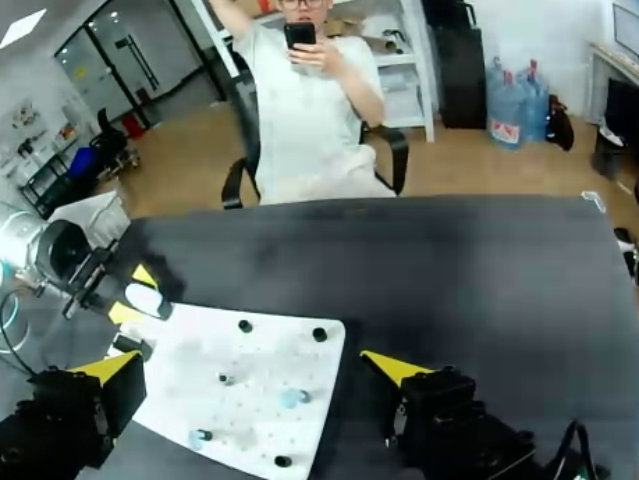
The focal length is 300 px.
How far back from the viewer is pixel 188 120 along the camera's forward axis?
3.499 meters

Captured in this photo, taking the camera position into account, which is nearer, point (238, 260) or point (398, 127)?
point (238, 260)

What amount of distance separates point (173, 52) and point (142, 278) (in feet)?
13.906

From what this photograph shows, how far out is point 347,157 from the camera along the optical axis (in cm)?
86.5

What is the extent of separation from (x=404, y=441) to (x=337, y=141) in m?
0.901

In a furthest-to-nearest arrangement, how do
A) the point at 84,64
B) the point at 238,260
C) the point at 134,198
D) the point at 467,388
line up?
the point at 84,64
the point at 134,198
the point at 238,260
the point at 467,388

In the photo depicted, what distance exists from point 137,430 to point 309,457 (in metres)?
0.197

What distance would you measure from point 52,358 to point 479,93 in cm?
230.1

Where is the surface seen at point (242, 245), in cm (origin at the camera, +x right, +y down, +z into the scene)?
(-10.4, 0.7, 39.4)

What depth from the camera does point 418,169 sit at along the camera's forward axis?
1.617 m

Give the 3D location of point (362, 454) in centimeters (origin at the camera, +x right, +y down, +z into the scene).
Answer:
(4.4, 17.0, 19.1)

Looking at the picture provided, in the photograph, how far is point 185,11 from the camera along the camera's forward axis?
257.5 cm

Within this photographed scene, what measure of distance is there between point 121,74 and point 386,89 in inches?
160.61

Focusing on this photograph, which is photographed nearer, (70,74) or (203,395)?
(203,395)

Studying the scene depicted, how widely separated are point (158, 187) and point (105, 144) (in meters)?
1.498

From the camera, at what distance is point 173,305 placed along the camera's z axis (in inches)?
13.24

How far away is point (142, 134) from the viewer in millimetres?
3965

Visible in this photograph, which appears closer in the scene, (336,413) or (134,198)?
(336,413)

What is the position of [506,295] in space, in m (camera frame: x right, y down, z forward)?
(0.195, 0.052, 0.255)

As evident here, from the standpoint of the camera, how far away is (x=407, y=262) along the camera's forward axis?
0.313 m

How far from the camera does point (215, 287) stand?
353mm

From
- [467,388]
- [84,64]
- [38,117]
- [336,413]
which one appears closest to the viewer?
[467,388]

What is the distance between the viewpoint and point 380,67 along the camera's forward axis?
1.665 m
